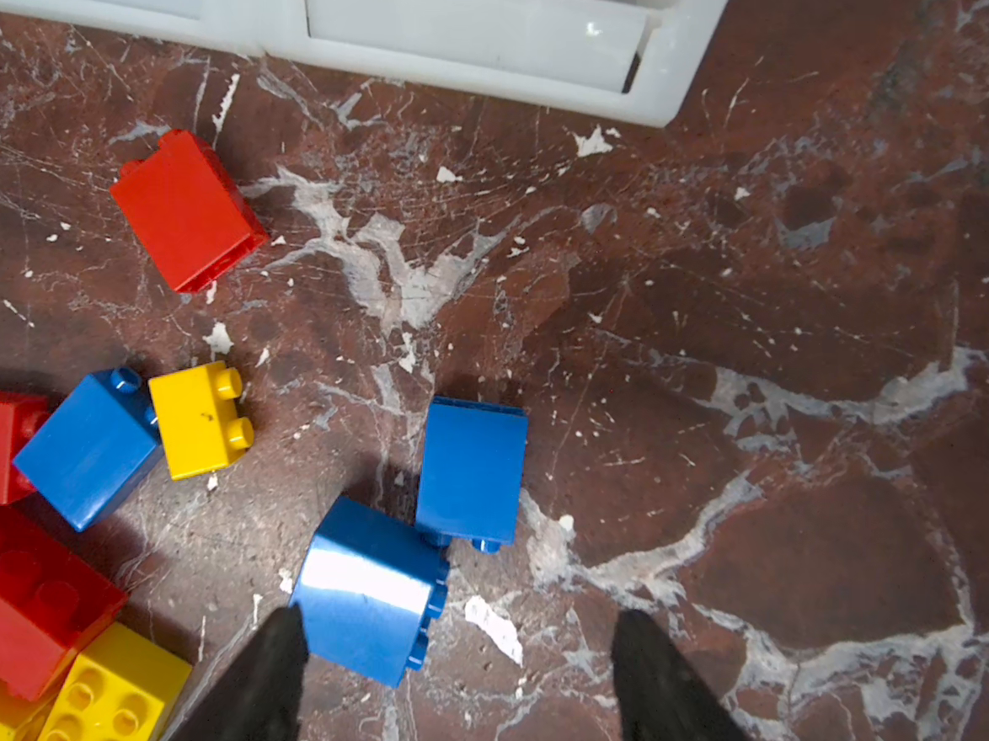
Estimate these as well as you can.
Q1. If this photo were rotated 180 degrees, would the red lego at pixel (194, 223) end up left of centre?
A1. no

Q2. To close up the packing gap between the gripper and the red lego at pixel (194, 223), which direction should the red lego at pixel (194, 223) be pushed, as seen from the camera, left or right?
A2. right

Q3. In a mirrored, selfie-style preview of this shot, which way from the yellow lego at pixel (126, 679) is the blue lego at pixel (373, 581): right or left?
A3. left

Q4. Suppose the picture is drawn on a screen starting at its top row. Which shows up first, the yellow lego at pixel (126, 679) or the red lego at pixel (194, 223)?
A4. the red lego

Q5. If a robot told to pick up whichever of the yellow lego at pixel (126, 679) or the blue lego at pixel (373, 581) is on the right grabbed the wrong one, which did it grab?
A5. the yellow lego

